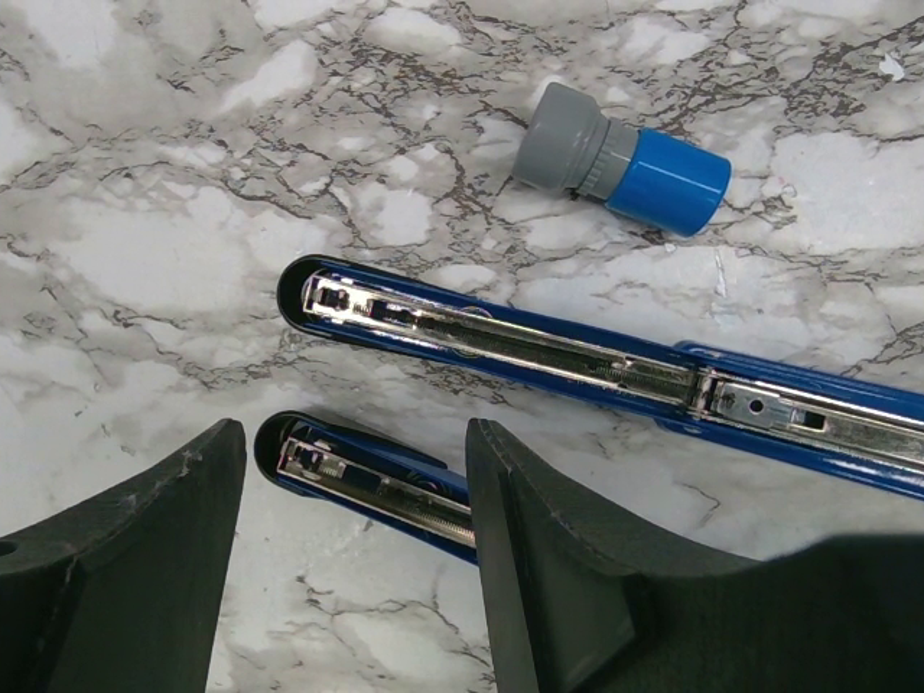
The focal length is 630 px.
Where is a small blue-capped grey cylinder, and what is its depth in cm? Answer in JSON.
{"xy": [656, 179], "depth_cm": 19.5}
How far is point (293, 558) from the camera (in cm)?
24.6
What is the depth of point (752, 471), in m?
0.22
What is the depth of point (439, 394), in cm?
23.5
